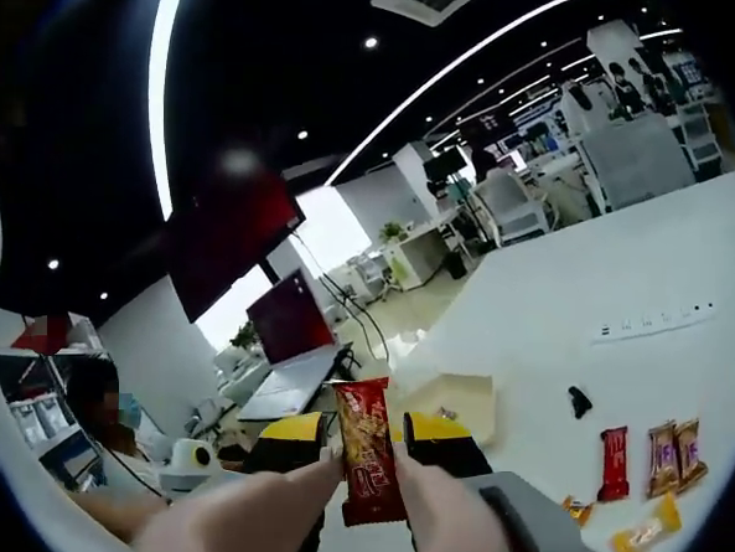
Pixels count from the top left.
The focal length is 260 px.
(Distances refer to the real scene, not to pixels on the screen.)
distance from the point at (284, 381) to the point at (226, 187) is roughly 56.0 centimeters
In this image, the depth of the point at (284, 381) is roughly 69.3 centimeters.
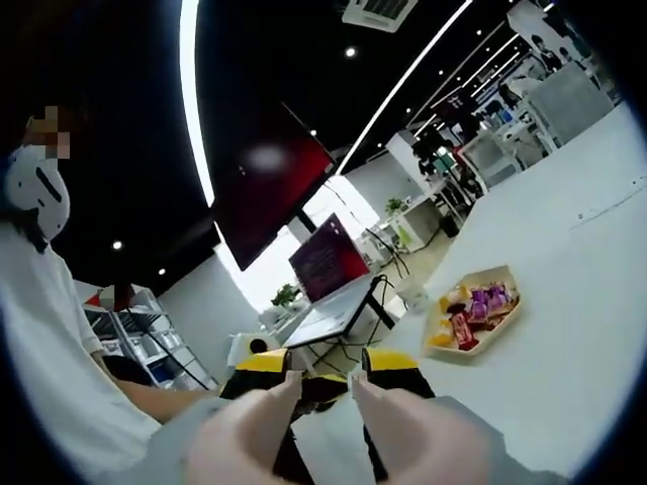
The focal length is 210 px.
distance from the point at (313, 398) to the point at (394, 202) is roughly 434.0 centimeters
In this image, the depth of the point at (221, 211) is roughly 85.9 centimeters.
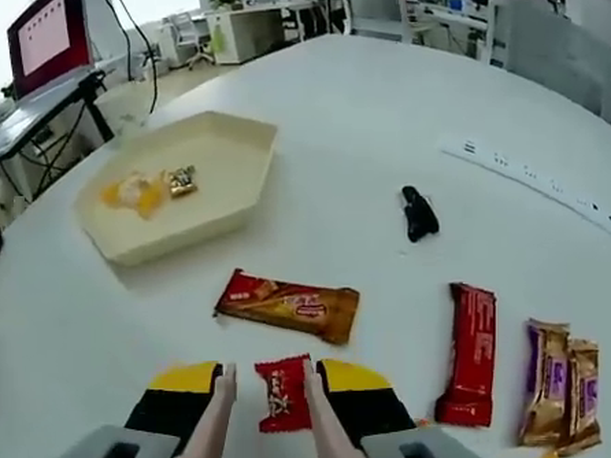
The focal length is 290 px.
distance from the point at (211, 169) to the point at (252, 0) is roughly 476.9 centimeters
In this image, the depth of the point at (252, 0) is roughly 344.0 centimeters.
